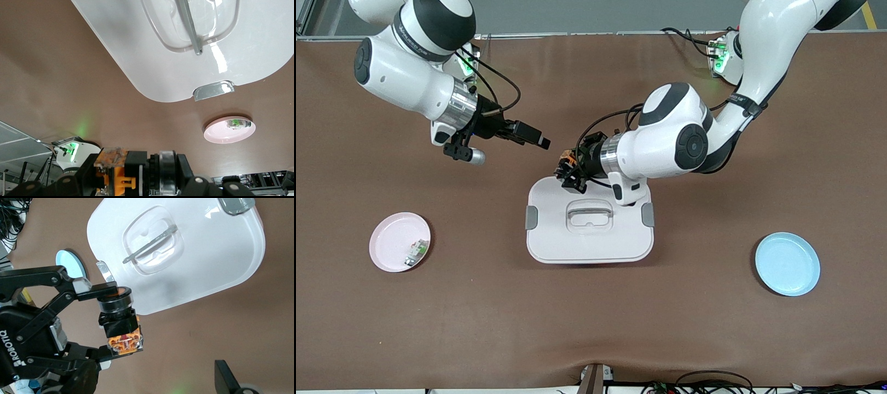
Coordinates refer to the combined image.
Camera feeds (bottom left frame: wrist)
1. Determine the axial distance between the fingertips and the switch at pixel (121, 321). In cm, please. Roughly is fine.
9
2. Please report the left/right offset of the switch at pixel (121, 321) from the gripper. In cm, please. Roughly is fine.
left: 5
